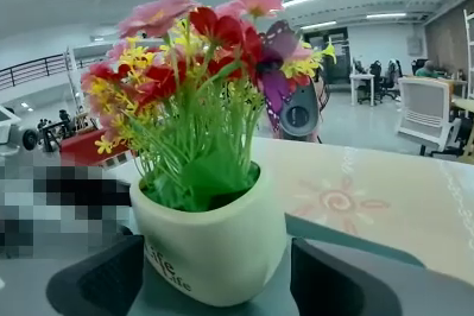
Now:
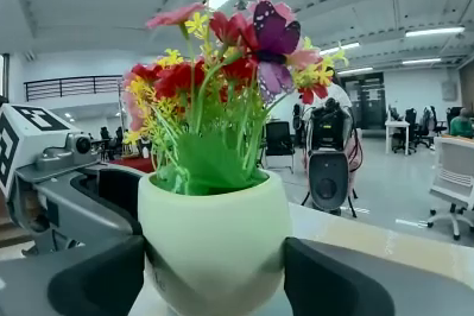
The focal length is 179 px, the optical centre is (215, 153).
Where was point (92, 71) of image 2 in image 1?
[42, 53]
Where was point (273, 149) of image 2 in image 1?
hidden
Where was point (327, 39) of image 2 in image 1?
out of view
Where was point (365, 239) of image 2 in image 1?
[313, 158]
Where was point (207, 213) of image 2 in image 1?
moved
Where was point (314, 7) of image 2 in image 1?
out of view
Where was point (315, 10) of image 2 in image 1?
out of view
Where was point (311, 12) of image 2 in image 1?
out of view
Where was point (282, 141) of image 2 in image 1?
hidden
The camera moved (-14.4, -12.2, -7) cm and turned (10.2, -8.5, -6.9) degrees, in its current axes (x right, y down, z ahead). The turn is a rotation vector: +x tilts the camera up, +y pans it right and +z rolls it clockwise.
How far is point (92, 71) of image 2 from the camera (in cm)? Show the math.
Same point in image 1: (42, 53)
Lens distortion: too large to triangulate
Depth by eye ≈ 636.0 cm
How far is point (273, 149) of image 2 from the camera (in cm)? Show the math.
Same point in image 1: hidden, so can't triangulate
Depth by eye ≈ 344.5 cm
